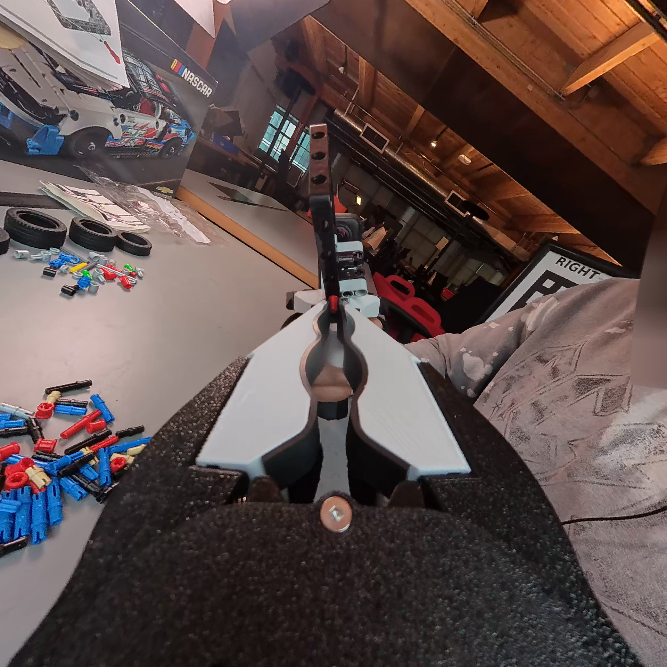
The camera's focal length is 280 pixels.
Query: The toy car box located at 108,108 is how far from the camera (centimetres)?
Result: About 44 centimeters.
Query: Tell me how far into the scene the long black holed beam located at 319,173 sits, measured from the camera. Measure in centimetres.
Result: About 10 centimeters.
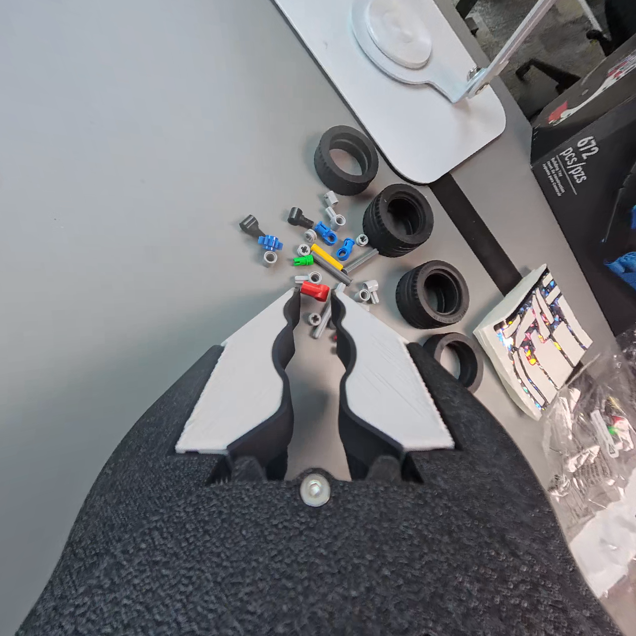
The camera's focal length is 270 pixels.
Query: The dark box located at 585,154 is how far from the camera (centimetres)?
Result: About 23 centimeters.
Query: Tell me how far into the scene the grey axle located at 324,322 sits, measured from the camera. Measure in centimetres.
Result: About 16 centimeters.
